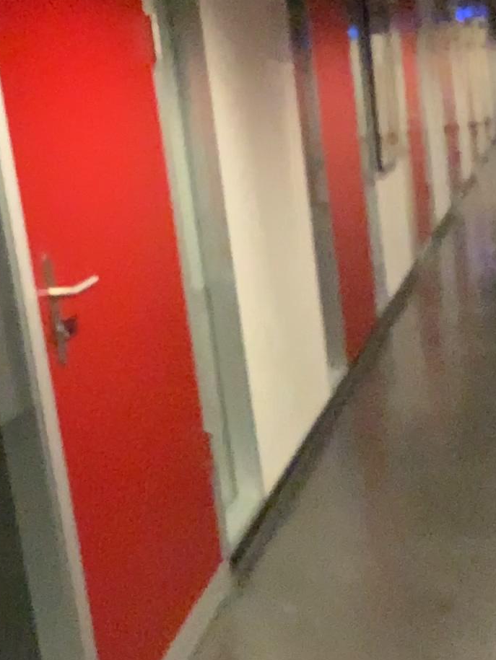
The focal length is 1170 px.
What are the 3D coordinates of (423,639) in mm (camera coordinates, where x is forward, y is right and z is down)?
(2939, 437, 775)

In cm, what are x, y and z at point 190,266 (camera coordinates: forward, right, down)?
(338, -17, -18)

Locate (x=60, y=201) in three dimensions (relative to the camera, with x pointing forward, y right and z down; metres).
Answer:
(2.40, -0.39, -0.27)

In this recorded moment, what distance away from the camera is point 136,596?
8.78ft

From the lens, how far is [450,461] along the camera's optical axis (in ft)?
13.8

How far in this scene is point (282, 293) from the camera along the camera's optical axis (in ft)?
14.1

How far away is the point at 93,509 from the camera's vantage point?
8.06 feet

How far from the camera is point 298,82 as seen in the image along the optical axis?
4.83 metres

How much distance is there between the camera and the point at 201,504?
3220mm

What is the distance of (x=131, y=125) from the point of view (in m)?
2.88

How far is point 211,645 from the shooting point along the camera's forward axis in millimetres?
3035

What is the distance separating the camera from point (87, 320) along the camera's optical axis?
2.50 m
